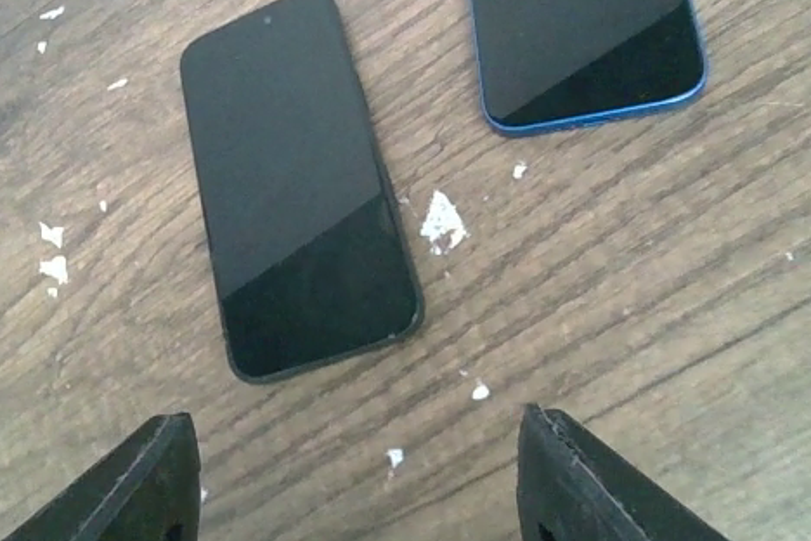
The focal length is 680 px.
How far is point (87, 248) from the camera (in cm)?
28.0
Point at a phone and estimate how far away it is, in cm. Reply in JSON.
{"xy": [317, 286], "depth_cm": 23.1}
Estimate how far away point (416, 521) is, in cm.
20.1
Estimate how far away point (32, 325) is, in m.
0.277
